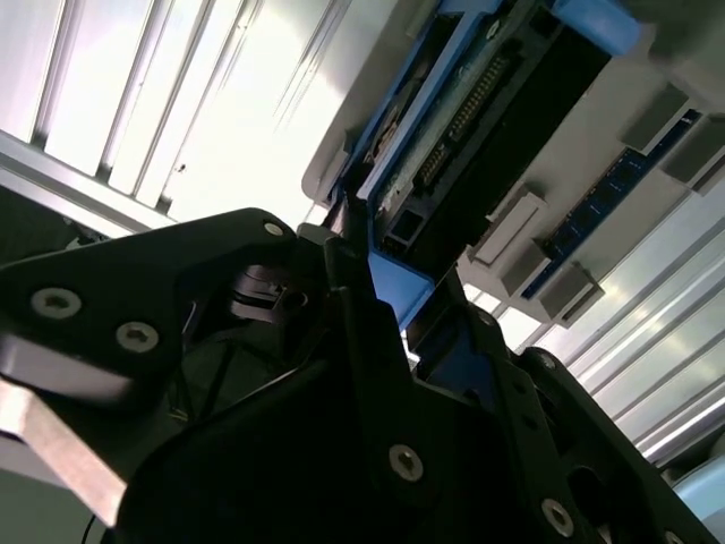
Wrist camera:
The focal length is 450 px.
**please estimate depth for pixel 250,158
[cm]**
27.8 cm, roughly.

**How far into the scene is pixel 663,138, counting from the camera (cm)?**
Roughly 24.1 cm.

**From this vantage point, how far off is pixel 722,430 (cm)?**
38.8 cm or so.

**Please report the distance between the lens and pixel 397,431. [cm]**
Roughly 6.8 cm.

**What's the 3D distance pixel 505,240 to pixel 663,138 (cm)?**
Roughly 10.0 cm in a straight line.

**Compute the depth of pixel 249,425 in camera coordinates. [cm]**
About 6.7 cm.

